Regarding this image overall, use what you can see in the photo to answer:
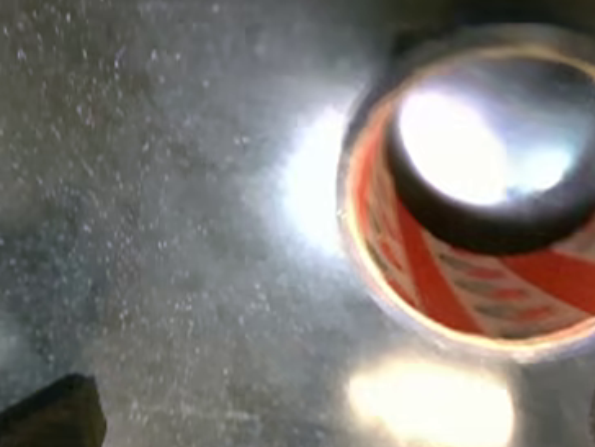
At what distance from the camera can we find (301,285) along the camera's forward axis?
0.735 ft

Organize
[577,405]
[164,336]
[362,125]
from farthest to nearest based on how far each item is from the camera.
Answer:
[164,336], [577,405], [362,125]

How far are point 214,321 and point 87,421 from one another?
14.7 cm

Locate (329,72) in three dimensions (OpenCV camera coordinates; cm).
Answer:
(1.1, -5.2, 18.3)

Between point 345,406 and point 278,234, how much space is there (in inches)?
3.50

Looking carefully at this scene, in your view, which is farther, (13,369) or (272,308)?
(13,369)

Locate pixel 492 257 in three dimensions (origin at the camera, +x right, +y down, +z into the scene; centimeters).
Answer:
(6.8, 1.2, 18.1)

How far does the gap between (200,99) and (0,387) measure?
0.756 feet

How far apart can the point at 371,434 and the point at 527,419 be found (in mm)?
70

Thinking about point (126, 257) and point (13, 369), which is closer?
point (126, 257)

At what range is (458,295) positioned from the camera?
16.2cm

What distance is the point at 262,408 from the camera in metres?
0.263

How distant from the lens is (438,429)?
0.232 metres

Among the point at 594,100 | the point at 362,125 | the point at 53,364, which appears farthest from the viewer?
the point at 53,364

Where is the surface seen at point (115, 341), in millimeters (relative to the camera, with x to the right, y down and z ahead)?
(-90, 59, 277)

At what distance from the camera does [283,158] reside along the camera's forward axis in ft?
0.665

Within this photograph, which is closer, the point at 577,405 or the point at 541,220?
the point at 541,220

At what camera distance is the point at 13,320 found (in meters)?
0.296

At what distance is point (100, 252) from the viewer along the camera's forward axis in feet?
0.833

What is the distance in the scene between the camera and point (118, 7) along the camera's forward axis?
0.200 meters

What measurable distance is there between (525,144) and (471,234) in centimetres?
3.7

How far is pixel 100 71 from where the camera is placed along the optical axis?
0.214m

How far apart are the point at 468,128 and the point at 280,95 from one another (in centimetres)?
6.7
